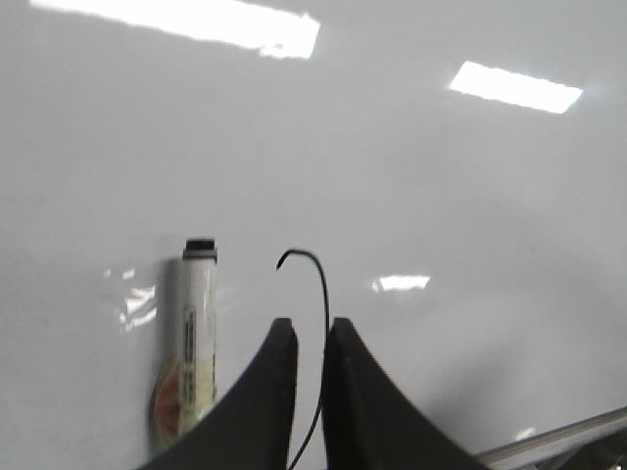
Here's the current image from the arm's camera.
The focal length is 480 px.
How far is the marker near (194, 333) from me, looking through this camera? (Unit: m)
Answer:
about 0.222 metres
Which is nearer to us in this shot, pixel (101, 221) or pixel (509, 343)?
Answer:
pixel (101, 221)
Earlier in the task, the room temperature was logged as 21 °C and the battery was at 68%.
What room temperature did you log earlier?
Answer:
21 °C
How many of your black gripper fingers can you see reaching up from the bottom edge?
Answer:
Two fingers
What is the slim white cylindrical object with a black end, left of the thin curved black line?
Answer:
It looks like a marker pen.
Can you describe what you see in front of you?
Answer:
I see a glossy pale grey surface, like a whiteboard, with bright patches of reflected light. A white marker with a black end is on the left with something reddish near its lower end, and a thin black line hooks over at its top near the middle. My dark gripper fingers are at the bottom, and a metallic edge runs along the lower right.
